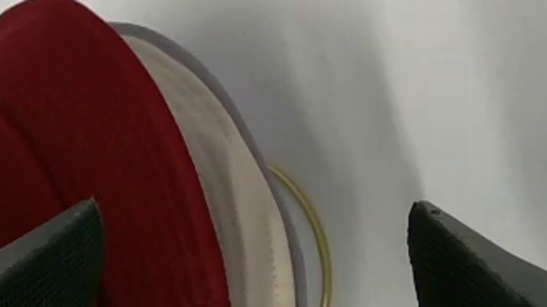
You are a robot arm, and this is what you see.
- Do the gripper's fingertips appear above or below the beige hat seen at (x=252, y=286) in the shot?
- The gripper's fingertips appear above the beige hat seen at (x=252, y=286) in the shot.
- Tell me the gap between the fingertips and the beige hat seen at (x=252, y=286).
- It measures 0.102 m.
